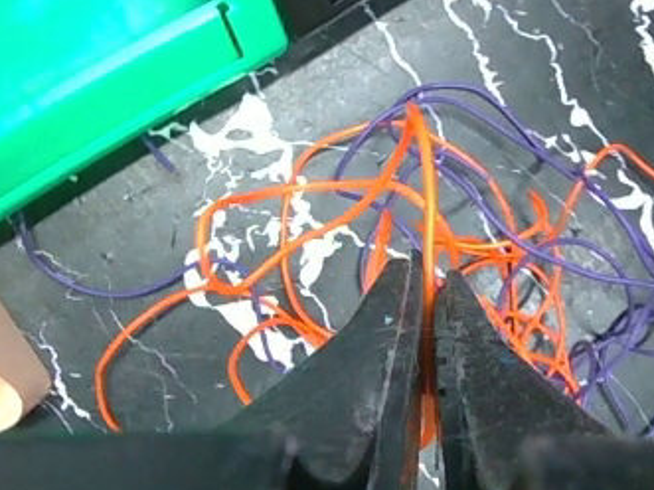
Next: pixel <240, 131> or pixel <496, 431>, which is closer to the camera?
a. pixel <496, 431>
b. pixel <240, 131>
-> a
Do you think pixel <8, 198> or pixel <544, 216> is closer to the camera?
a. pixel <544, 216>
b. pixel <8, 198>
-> b
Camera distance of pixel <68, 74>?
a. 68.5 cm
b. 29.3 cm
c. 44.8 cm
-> b
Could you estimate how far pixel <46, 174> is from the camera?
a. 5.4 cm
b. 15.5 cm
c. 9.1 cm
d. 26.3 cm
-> d
